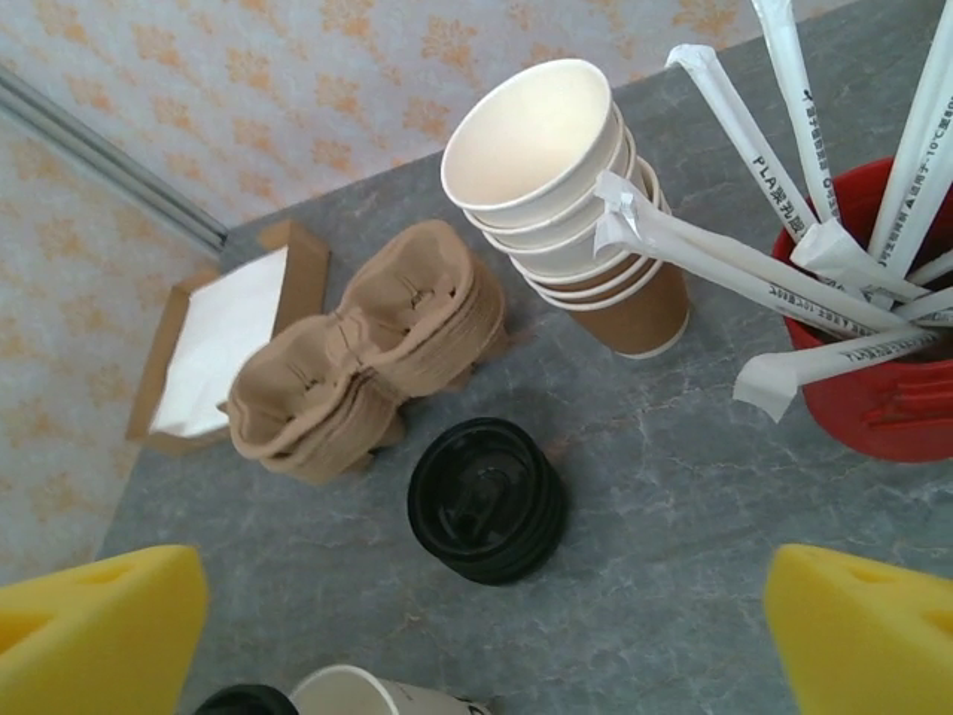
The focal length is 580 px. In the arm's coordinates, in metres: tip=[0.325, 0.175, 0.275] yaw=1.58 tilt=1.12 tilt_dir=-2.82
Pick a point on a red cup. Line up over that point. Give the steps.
Red cup: at (888, 410)
Where the gripper would land: (768, 674)
Error right in the image ~ 0.080 m
Error up in the image ~ 0.084 m
Image right, in the arm's axes = (cos(yaw), sin(yaw)) = (cos(1.58), sin(1.58)) = (-0.009, 1.000)
Image up, in the arm's axes = (-sin(yaw), cos(yaw)) = (-1.000, -0.009)
Move = error right * image right + error up * image up = 0.080 * (-0.009, 1.000) + 0.084 * (-1.000, -0.009) = (-0.085, 0.079) m
Target = tip + move = (0.325, 0.175) + (-0.085, 0.079) = (0.240, 0.254) m
Distance to move = sqrt((-0.085)**2 + 0.079**2) = 0.116 m
Lined up before moving (within 0.02 m)? 0.116 >= 0.02, so no
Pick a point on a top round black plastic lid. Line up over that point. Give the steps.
Top round black plastic lid: at (478, 477)
Where the gripper would land: (768, 674)
Error right in the image ~ -0.136 m
Error up in the image ~ 0.112 m
Image right, in the arm's axes = (cos(yaw), sin(yaw)) = (cos(1.58), sin(1.58)) = (-0.009, 1.000)
Image up, in the arm's axes = (-sin(yaw), cos(yaw)) = (-1.000, -0.009)
Move = error right * image right + error up * image up = -0.136 * (-0.009, 1.000) + 0.112 * (-1.000, -0.009) = (-0.111, -0.137) m
Target = tip + move = (0.325, 0.175) + (-0.111, -0.137) = (0.214, 0.038) m
Distance to move = sqrt((-0.111)**2 + (-0.137)**2) = 0.176 m
Lined up before moving (within 0.02 m)? 0.176 >= 0.02, so no
